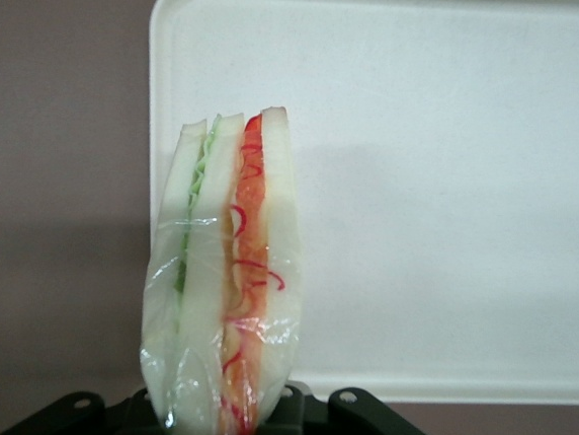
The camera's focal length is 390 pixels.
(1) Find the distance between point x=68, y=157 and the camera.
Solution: 0.253 m or so.
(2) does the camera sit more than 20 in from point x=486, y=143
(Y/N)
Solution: N.
